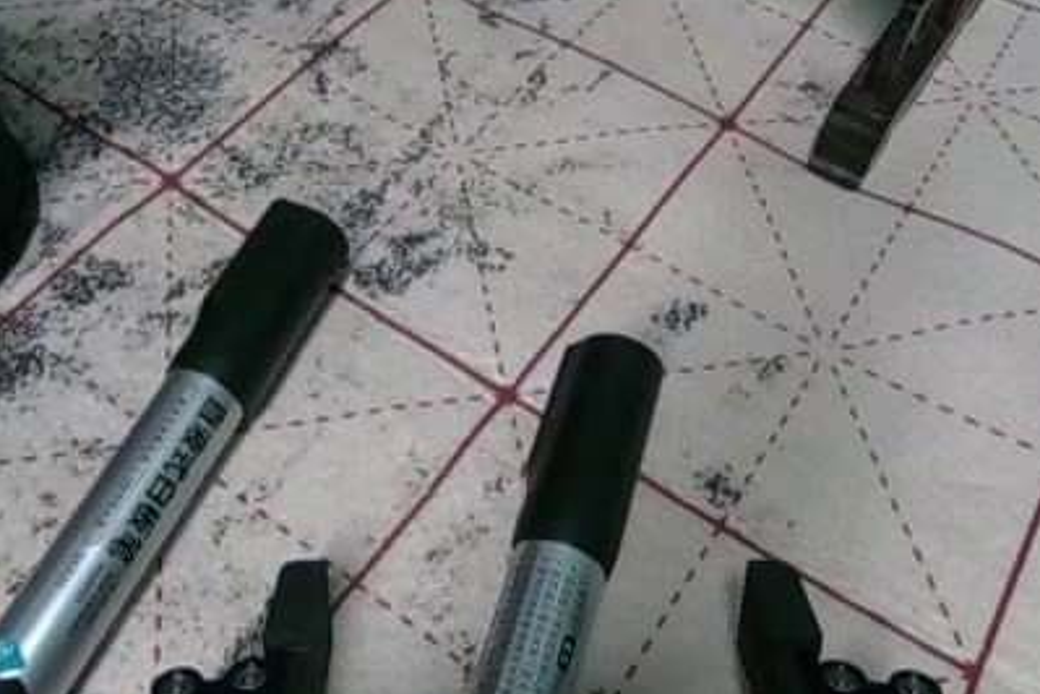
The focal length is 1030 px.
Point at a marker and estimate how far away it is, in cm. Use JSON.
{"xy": [261, 309], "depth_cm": 20.9}
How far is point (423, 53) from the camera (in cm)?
28.0
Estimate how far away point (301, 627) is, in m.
0.15
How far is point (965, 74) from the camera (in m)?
0.28
